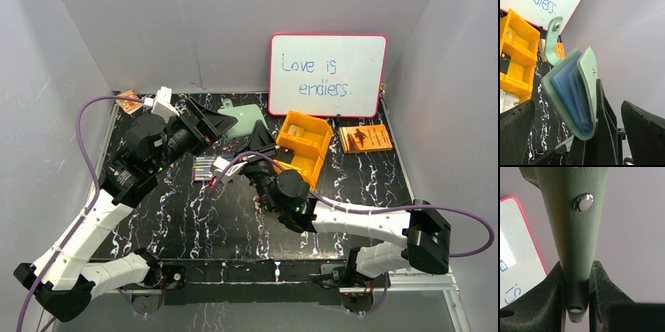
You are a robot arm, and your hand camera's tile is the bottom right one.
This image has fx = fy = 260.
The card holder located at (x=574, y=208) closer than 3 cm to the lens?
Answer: No
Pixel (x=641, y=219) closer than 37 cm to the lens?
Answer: No
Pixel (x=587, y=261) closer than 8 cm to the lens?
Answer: No
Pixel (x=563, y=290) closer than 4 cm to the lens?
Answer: No
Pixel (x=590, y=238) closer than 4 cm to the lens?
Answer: No
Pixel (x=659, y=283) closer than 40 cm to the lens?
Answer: No
